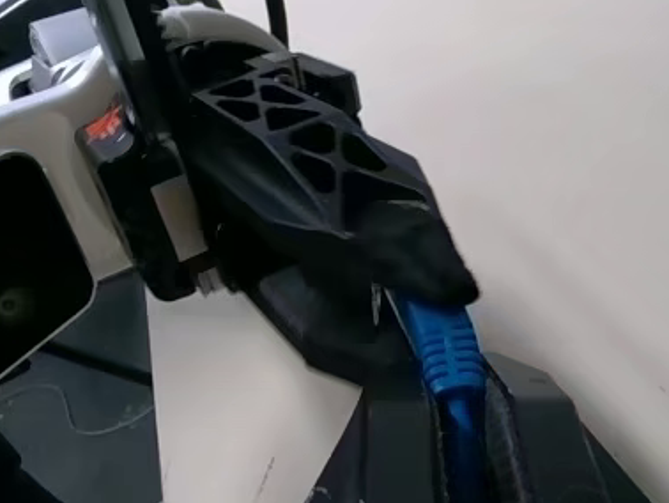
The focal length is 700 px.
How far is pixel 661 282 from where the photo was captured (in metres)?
0.213

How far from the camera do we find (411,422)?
0.071 m

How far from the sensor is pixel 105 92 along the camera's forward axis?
0.180 metres

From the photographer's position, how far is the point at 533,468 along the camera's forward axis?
0.210 feet

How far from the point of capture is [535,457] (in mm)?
65

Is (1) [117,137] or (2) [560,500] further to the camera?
(1) [117,137]

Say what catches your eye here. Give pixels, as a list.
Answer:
- blue ethernet cable (441, 355)

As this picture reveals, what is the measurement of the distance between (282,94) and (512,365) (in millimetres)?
83

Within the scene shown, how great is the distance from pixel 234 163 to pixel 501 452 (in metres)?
0.083

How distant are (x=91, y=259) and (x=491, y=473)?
13.5 cm

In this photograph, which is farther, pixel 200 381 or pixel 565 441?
pixel 200 381

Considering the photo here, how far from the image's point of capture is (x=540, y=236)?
0.255 meters

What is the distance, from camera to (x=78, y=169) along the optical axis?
17.8 centimetres

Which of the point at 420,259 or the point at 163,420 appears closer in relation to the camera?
the point at 420,259

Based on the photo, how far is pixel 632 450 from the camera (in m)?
0.179

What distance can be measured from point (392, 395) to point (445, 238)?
2.8cm

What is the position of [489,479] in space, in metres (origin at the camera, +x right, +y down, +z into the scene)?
(0.017, 0.024, 0.072)

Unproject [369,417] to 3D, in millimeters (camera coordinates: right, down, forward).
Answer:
(4, 18, 73)
